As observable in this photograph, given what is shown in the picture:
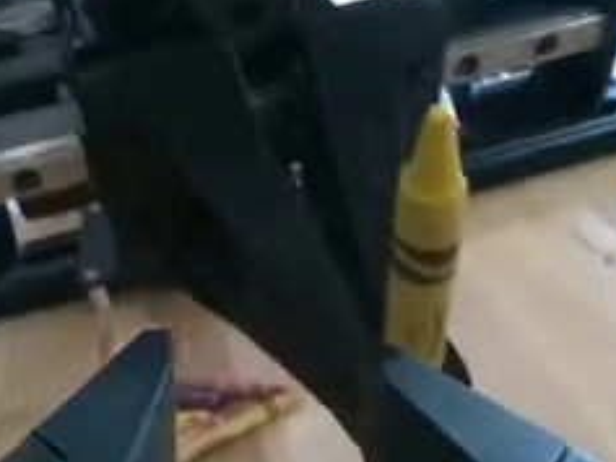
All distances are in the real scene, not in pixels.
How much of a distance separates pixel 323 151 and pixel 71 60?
5.3cm

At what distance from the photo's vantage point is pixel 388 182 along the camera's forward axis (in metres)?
0.155

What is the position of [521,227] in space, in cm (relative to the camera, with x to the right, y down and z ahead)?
(13.3, -0.3, 55.4)

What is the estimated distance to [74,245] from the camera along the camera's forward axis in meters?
0.601

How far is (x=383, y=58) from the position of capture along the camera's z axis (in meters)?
0.165

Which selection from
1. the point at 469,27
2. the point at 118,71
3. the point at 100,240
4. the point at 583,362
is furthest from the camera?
the point at 100,240

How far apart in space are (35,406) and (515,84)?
0.363 metres

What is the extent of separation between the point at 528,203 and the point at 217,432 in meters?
0.270

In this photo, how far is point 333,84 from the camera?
0.531 feet

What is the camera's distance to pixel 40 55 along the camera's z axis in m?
0.965

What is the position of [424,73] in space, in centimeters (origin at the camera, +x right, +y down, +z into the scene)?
(2.3, -3.2, 17.3)

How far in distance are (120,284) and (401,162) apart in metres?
0.436

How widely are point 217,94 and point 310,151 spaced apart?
0.025 m

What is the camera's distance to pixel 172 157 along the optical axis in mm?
153

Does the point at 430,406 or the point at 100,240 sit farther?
the point at 100,240

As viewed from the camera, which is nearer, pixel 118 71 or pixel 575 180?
pixel 118 71

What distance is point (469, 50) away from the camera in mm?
193

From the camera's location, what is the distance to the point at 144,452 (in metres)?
0.073

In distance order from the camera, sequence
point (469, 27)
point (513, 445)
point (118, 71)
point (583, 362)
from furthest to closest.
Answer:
point (583, 362), point (469, 27), point (118, 71), point (513, 445)

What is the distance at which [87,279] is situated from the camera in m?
0.559

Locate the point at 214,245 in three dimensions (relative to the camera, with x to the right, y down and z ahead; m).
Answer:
(-0.019, 0.003, 0.167)

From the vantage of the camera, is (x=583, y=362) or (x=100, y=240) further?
(x=100, y=240)
